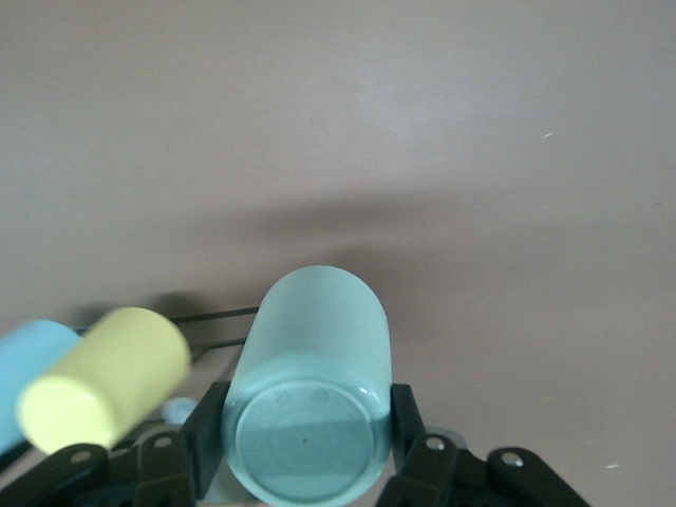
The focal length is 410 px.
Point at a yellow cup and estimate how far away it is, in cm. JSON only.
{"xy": [130, 361], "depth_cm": 26.5}
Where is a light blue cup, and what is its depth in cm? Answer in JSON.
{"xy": [306, 409], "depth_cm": 12.8}
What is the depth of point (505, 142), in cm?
33.1
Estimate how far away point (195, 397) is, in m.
0.400
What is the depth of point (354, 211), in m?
0.352
